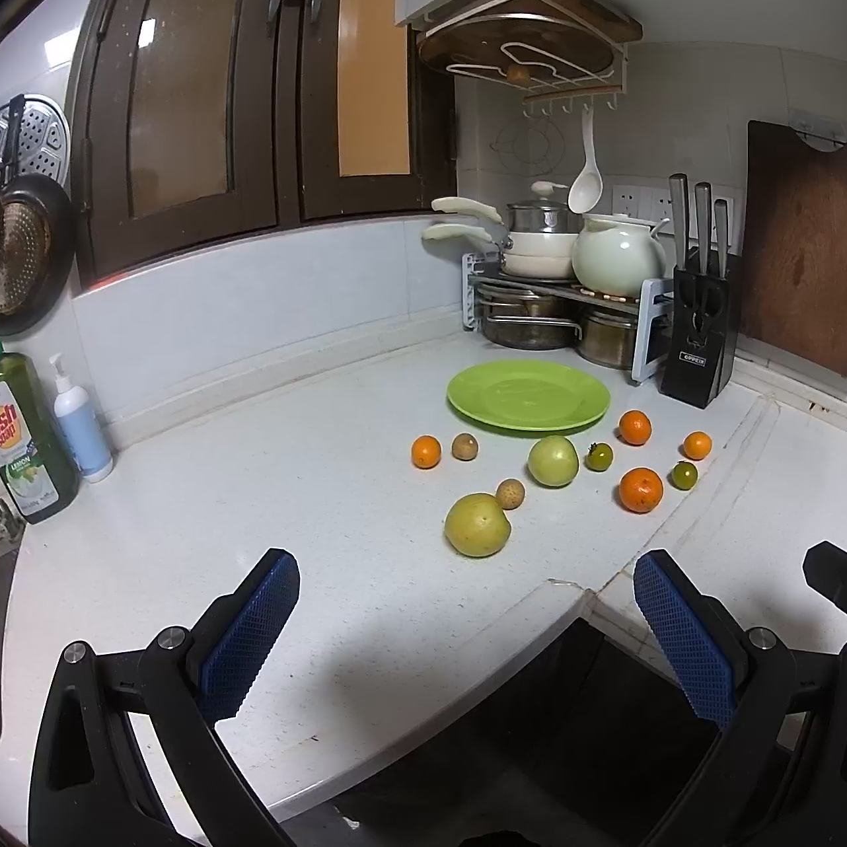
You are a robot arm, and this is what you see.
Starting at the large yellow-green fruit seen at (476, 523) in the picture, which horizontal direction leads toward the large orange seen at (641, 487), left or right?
Right.
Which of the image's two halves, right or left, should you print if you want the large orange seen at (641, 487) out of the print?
Left.
